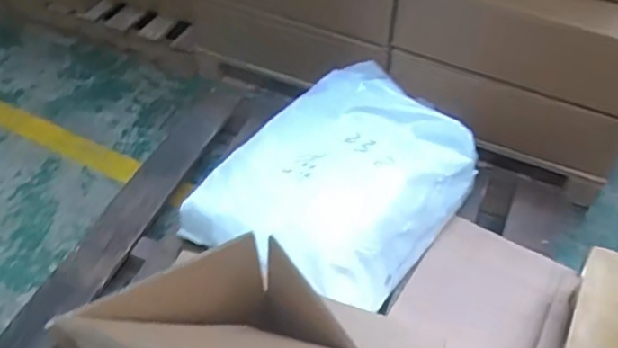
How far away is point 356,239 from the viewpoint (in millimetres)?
1132

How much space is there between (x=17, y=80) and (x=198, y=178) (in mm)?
695

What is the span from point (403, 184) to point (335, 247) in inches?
7.58

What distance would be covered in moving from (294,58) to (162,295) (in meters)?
1.046

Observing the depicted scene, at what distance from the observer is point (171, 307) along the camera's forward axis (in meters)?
0.715

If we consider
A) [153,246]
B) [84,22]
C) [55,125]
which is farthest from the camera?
[84,22]

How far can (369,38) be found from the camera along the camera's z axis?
4.732 ft

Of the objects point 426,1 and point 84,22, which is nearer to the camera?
point 426,1

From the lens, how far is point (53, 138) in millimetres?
1625

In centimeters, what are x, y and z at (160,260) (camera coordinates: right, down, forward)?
(-32.8, 19.1, 130.5)

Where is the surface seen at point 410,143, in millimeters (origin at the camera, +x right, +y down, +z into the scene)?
(212, -64, 1232)

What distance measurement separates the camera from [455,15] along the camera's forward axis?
1.379 metres

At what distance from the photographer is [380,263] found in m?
1.157

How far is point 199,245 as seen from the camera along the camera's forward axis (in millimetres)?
1228

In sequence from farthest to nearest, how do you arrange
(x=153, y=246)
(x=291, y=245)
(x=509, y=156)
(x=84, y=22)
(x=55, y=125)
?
(x=84, y=22)
(x=55, y=125)
(x=509, y=156)
(x=153, y=246)
(x=291, y=245)

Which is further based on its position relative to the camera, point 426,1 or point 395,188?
point 426,1

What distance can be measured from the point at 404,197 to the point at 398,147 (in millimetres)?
110

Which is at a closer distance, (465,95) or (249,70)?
(465,95)

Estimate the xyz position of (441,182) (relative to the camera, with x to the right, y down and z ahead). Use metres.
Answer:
(0.268, 0.018, 1.194)

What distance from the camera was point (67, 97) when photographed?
5.726ft

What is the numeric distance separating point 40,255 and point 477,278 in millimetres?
980

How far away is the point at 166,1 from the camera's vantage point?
175.1 cm

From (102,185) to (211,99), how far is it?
1.183 ft
